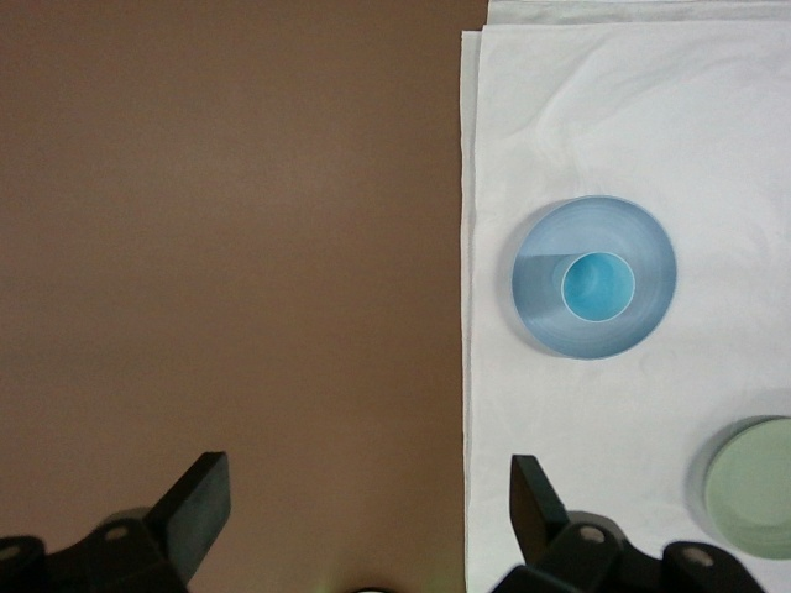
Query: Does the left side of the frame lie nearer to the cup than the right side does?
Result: no
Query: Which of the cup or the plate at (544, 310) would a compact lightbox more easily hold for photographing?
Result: the cup
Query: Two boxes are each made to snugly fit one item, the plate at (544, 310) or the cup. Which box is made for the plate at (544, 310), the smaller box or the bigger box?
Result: the bigger box
